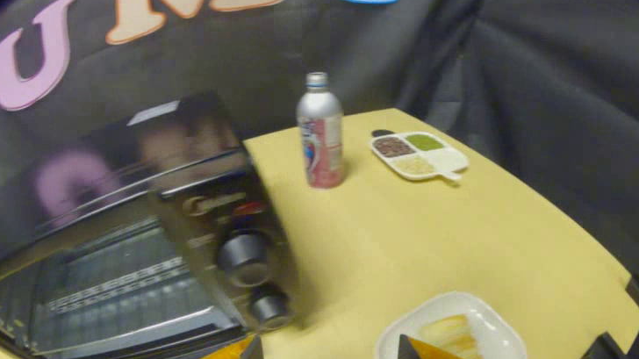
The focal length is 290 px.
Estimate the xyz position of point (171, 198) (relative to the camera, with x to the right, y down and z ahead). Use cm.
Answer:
(-7.5, 0.8, 13.2)

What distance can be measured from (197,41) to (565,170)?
98.7 centimetres

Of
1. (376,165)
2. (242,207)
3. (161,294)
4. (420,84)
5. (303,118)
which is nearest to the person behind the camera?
(242,207)

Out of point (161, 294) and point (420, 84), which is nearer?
point (161, 294)

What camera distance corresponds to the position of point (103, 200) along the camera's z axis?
0.433 feet

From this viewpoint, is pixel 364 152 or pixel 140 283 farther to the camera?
pixel 364 152

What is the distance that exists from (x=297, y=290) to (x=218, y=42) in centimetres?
58.5

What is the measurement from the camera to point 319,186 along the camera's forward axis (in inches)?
18.06

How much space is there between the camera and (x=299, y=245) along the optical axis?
0.353m

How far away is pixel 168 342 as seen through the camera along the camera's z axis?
0.199 meters

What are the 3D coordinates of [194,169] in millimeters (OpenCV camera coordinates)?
(-67, -8, 146)

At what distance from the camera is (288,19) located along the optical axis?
55.5 centimetres

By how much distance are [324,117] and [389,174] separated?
16.3 cm

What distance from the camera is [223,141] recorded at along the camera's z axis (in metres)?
0.177

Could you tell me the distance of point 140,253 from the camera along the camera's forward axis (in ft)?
0.979

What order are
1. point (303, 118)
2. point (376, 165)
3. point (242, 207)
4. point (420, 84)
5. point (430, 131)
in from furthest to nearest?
point (420, 84) > point (430, 131) > point (376, 165) > point (303, 118) > point (242, 207)

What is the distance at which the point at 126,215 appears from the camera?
0.428 ft

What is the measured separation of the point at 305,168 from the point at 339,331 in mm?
290

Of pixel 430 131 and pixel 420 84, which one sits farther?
pixel 420 84

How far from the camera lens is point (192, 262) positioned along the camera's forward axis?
15.8 centimetres

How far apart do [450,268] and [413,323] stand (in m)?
0.099

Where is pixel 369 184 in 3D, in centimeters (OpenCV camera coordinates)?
(7.9, 0.8, 45.6)

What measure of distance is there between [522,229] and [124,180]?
0.467m
